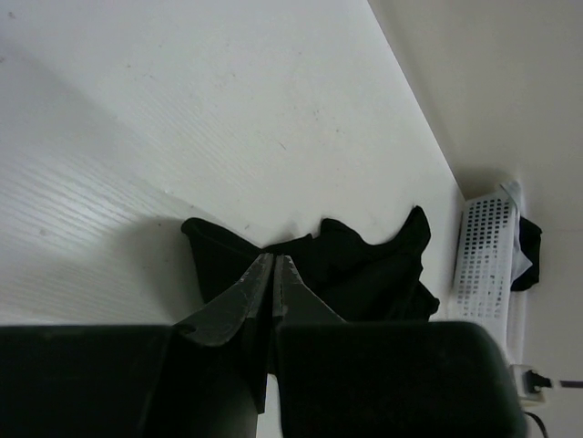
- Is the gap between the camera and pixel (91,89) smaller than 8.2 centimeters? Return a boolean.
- false
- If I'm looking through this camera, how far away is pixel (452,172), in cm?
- 73.6 centimeters
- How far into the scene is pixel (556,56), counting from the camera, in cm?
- 47.6 centimeters
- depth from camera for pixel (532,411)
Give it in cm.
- 71.6 centimeters
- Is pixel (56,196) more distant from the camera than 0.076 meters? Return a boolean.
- true
